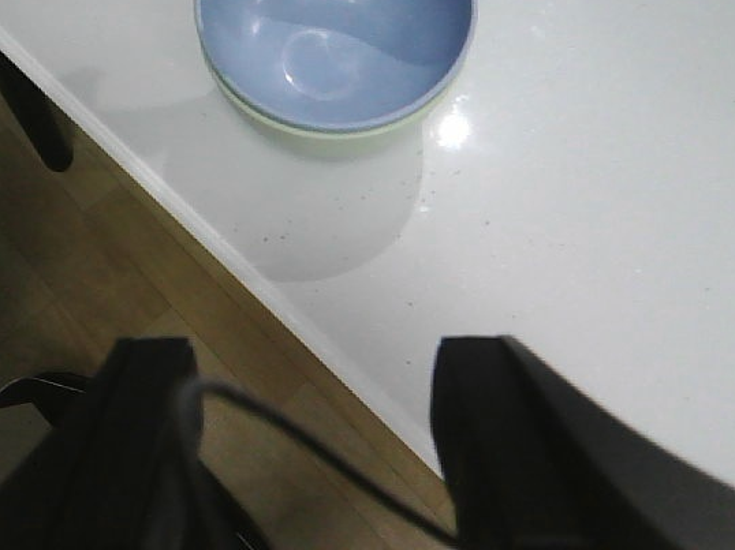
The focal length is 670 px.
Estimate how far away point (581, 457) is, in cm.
7.7
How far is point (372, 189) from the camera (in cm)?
35.9
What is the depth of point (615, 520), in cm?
7.0
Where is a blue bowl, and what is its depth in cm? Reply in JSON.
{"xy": [336, 7], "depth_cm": 37.8}
